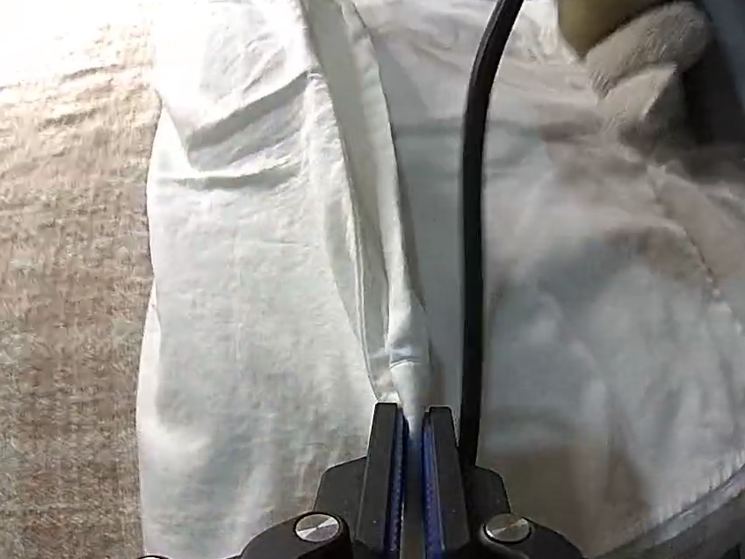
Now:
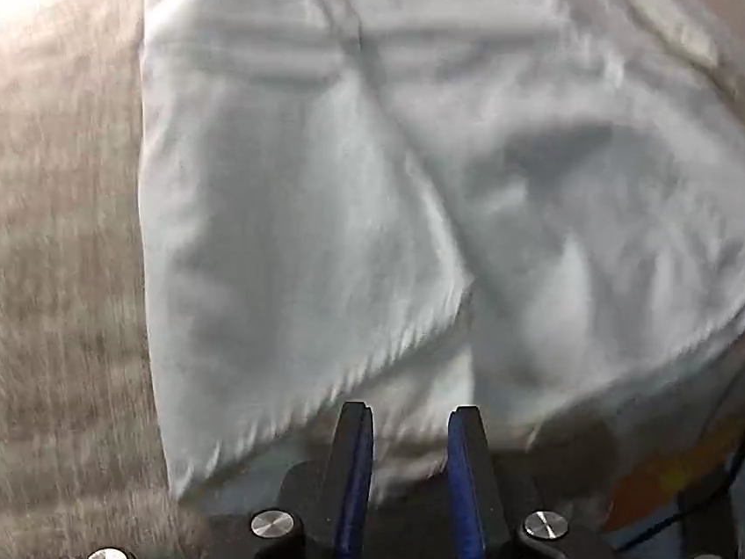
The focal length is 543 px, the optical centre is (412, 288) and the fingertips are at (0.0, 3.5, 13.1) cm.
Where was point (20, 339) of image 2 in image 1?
[34, 460]
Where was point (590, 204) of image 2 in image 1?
[620, 333]
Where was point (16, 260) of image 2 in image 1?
[29, 373]
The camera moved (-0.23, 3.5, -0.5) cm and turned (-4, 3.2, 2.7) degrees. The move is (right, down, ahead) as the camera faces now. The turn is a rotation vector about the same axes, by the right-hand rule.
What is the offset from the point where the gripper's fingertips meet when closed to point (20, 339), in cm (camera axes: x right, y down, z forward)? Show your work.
Same point in image 1: (34, 460)
Lens distortion: too large to triangulate
Estimated depth ≈ 13.8 cm
Right of the camera ≈ -12.4 cm
Down from the camera ≈ 1.6 cm
Offset = (right, down, depth) − fingertips = (-12.4, 1.6, 13.8) − (0.0, 3.5, 13.1) = (-12.4, -1.9, 0.7) cm
Between the fingers? no
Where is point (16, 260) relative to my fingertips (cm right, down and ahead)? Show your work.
Same point in image 1: (29, 373)
Lens distortion: too large to triangulate
Estimated depth ≈ 15.2 cm
Right of the camera ≈ -13.8 cm
Down from the camera ≈ -1.0 cm
Offset = (right, down, depth) − fingertips = (-13.8, -1.0, 15.2) − (0.0, 3.5, 13.1) = (-13.8, -4.5, 2.1) cm
Between the fingers? no
